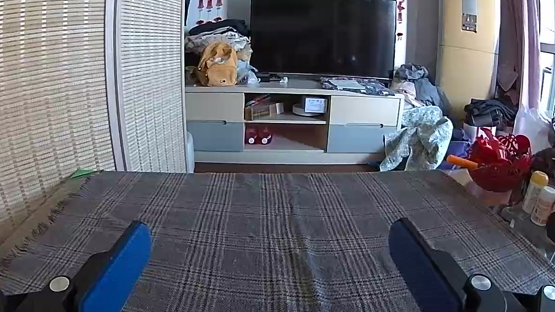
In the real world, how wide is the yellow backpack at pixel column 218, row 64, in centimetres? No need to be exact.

about 23 centimetres

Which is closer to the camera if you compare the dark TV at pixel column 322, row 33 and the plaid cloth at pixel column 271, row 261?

the plaid cloth

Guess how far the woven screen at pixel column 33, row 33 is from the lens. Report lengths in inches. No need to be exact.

about 19 inches

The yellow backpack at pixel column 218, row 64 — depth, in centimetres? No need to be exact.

about 164 centimetres

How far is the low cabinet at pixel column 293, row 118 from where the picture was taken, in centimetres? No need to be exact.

about 178 centimetres

